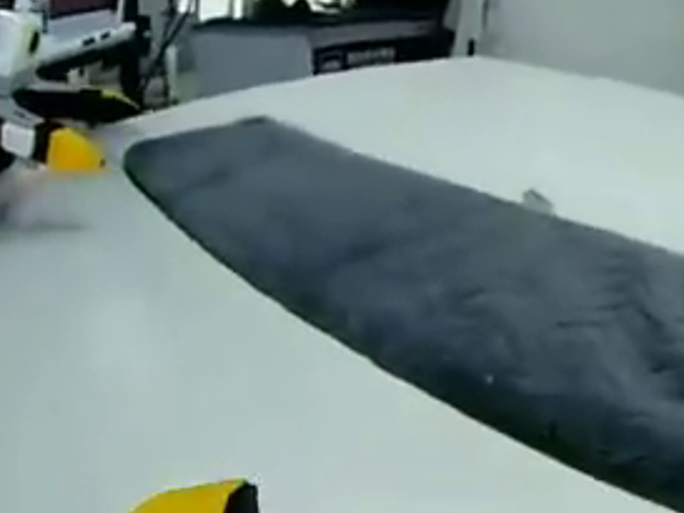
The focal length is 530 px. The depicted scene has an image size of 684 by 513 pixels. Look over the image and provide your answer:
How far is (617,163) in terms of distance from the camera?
0.46 meters

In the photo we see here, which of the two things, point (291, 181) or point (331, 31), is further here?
point (331, 31)

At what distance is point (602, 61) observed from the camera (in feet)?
7.73

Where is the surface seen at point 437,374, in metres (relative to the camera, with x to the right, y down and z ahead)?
(0.038, 0.049, 0.215)

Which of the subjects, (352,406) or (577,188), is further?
(577,188)

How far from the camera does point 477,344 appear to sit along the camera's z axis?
223 millimetres

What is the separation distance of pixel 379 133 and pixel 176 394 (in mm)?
400

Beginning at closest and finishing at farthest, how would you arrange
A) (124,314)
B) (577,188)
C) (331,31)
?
(124,314), (577,188), (331,31)

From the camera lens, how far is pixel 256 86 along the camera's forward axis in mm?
2635

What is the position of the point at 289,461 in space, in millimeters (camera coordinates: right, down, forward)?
(-23, 73, 186)

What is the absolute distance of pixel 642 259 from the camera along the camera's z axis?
0.27 m

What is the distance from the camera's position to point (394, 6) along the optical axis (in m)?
3.69

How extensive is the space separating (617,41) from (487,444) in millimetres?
2715

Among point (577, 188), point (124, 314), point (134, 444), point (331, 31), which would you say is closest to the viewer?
point (134, 444)

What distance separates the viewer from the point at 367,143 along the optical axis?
20.46 inches

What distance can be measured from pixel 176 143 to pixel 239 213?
0.21 meters

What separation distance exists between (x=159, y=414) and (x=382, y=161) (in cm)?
31.0

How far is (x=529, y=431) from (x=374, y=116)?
20.17 inches

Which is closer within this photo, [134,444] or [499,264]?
[134,444]

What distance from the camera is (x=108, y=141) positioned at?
0.61 meters

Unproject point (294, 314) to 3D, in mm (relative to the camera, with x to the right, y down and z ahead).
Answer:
(-25, 29, 274)

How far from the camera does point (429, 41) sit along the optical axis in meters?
2.66

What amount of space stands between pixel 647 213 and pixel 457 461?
0.28 meters
